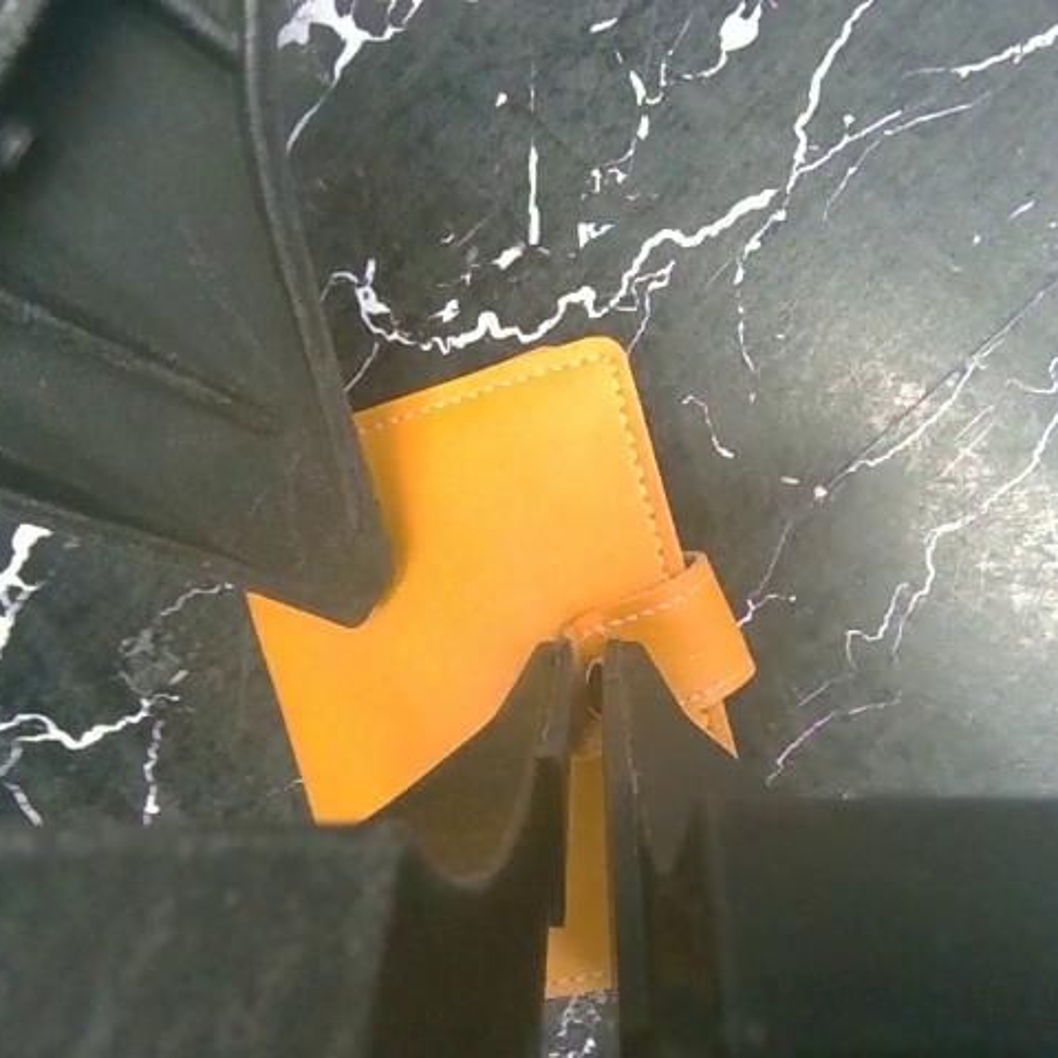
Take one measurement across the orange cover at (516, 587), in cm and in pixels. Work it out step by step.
Physical span ≈ 7.6 cm
Edge pixels: (267, 666), (675, 537)
Span in the image = √((675 - 267)² + (666 - 537)²) = 428 px
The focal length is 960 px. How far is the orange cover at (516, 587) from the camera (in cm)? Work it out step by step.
Depth = focal length × physical span / span in the image = 960 × 7.6 / 428 = 17.0 cm
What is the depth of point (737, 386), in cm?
16.5
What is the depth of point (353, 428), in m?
0.14
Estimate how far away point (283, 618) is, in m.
0.17
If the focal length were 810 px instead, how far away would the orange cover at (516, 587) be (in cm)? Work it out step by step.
Depth = focal length × physical span / span in the image = 810 × 7.6 / 428 = 14.4 cm
